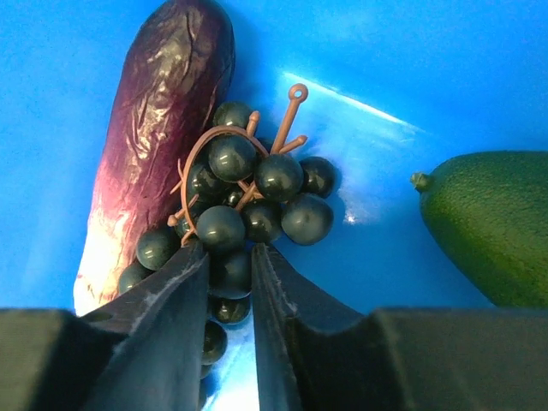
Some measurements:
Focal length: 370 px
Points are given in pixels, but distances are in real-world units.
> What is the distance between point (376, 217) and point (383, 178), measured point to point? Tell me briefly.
Close to 1.6 centimetres.
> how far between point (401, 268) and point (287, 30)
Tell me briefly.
Looks like 10.2 centimetres.
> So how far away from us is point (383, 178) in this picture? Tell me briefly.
Looks like 15.4 centimetres.
